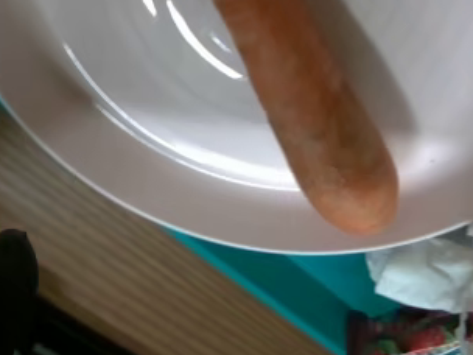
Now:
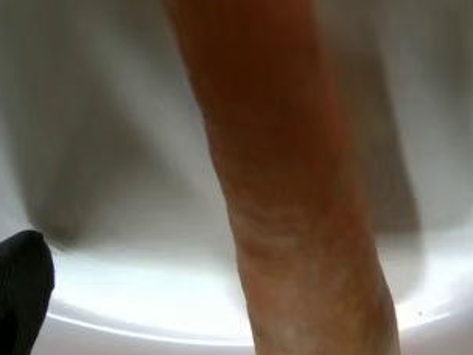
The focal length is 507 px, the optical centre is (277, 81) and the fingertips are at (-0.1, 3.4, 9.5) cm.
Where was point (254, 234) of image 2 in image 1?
[237, 38]
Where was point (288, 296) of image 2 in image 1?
[268, 79]
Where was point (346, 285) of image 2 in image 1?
[297, 67]
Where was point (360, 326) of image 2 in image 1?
[320, 102]
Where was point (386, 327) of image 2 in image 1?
[350, 114]
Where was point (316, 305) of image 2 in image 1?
[284, 82]
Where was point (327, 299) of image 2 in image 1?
[288, 77]
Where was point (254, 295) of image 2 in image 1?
[259, 90]
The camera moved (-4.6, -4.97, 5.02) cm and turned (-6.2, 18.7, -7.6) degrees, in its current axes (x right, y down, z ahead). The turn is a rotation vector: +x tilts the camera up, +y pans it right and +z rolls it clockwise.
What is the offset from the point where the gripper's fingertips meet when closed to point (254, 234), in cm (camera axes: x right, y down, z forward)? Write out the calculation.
Match in image 1: (237, 38)
Lens distortion: small
Without the rotation = (237, 38) rotated by (6.2, -18.7, 7.6) degrees = (69, -42)
Disparity in y = -42 - 234 = -276 px
Pixels from centre = -42 - 81 = -123 px
Depth = (focal length × move down - pixels from centre × move ahead) / disparity = (507 × (-4.97) - (-123) × 5.02) / (-276) = (-2519.79 - (-617.46)) / (-276) = -1902.33 / (-276) = 6.9 cm
Right of the camera = (x - centre x) × depth / focal length = (254 - 277) × 6.9 / 507 = -0.3 cm
Down from the camera = (y - centre y) × depth / focal length = (234 - 81) × 6.9 / 507 = 2.1 cm
From the fingertips = (right, down, depth) - fingertips = (-0.3, 2.1, 6.9) - (-0.1, 3.4, 9.5) = (-0.2, -1.3, -2.6) cm
Between the fingers? no
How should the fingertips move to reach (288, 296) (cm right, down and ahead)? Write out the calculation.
Match in image 1: (268, 79)
Lens distortion: small
Without the rotation = (268, 79) rotated by (6.2, -18.7, 7.6) degrees = (99, 9)
Disparity in y = 9 - 296 = -287 px
Pixels from centre = 9 - 81 = -72 px
Depth = (focal length × move down - pixels from centre × move ahead) / disparity = (507 × (-4.97) - (-72) × 5.02) / (-287) = (-2519.79 - (-361.44)) / (-287) = -2158.35 / (-287) = 7.5 cm
Right of the camera = (x - centre x) × depth / focal length = (288 - 277) × 7.5 / 507 = 0.2 cm
Down from the camera = (y - centre y) × depth / focal length = (296 - 81) × 7.5 / 507 = 3.2 cm
From the fingertips = (right, down, depth) - fingertips = (0.2, 3.2, 7.5) - (-0.1, 3.4, 9.5) = (0.3, -0.2, -2.0) cm
Between the fingers? maybe
